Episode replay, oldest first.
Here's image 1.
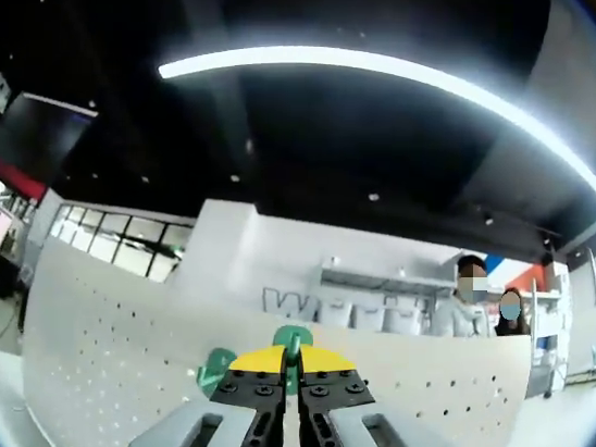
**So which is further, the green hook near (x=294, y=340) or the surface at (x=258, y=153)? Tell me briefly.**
the surface at (x=258, y=153)

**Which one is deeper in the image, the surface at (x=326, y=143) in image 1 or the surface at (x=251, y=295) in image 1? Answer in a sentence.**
The surface at (x=251, y=295) in image 1 is more distant.

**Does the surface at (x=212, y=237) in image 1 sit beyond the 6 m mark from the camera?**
No

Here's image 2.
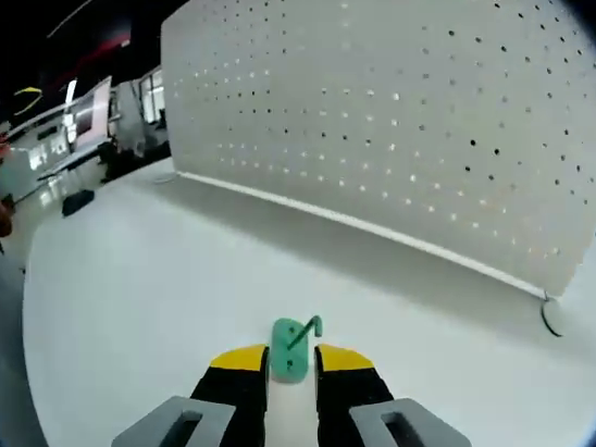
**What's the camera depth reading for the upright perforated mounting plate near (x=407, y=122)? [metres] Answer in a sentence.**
Its depth is about 0.18 m.

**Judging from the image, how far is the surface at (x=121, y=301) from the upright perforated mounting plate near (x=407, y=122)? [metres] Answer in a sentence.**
That's roughly 0.31 m.

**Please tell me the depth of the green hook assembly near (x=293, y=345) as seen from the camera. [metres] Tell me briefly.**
Estimated at 0.13 m.

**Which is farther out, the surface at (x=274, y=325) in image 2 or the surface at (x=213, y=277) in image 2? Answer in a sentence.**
My answer is the surface at (x=213, y=277) in image 2.

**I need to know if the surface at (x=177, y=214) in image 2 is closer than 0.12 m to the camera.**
No

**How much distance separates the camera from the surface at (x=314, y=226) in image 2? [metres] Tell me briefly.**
Around 0.27 m.

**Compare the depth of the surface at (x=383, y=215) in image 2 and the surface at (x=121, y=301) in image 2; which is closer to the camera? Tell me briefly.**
Looks like the surface at (x=121, y=301) in image 2.

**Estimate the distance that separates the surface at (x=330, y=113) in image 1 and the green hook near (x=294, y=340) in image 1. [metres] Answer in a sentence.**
It's about 1.80 m.

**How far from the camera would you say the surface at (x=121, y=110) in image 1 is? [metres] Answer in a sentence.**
It's about 1.77 m away.

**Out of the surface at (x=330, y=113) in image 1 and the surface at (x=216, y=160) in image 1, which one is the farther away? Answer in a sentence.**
That would be the surface at (x=216, y=160) in image 1.

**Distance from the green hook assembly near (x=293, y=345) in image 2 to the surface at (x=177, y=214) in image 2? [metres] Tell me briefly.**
Around 0.25 m, point to point.

